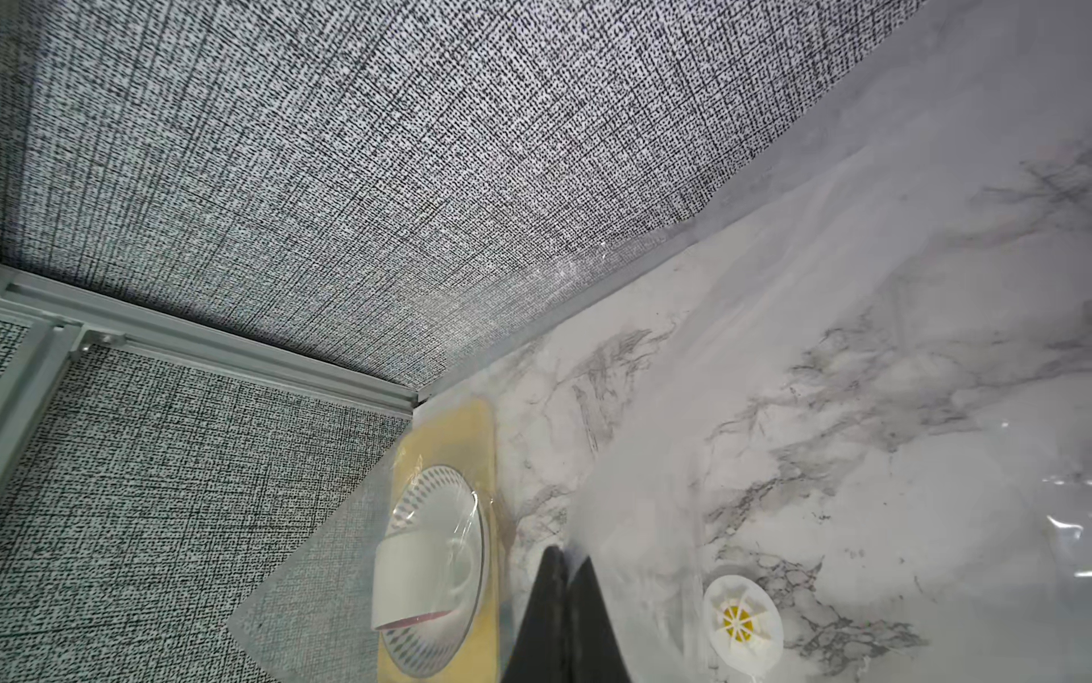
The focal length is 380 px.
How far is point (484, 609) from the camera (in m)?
0.40
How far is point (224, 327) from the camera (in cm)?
48.9
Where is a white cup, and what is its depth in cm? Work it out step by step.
Pixel: (422, 560)
Edge pixels: (374, 578), (470, 581)
Size in the image = √((470 - 374)² + (581 - 578)²) = 96 px
Actual size ≈ 9.7 cm
Depth = focal length · actual size / size in the image = 380 · 9.7 / 96 = 38.4 cm
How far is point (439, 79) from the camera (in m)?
0.28
